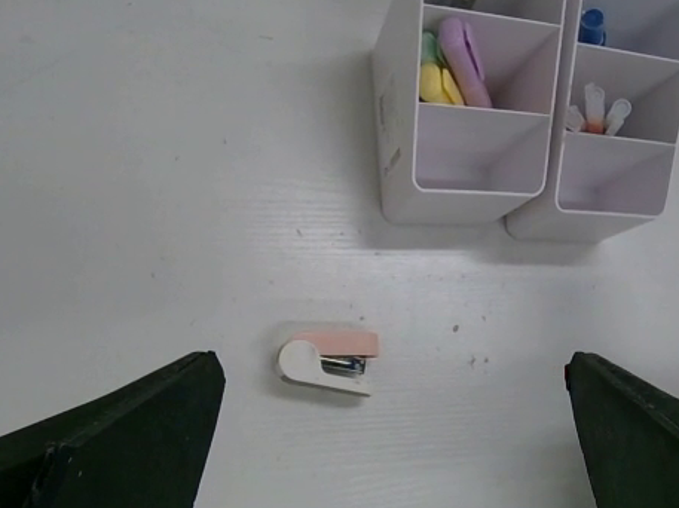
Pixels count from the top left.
Which of the image's two halves, left or right, should you print if you want the thin-walled white plastic organiser @ <458, 165> out of the print? Left
If the white-pink stapler slid a bit rightward in the camera's view, would the room between it and the gripper become smaller or larger? Smaller
Would a gripper entering from the left border of the photo reach the thin-walled white plastic organiser @ <458, 165> sooner than one entering from the right border? No
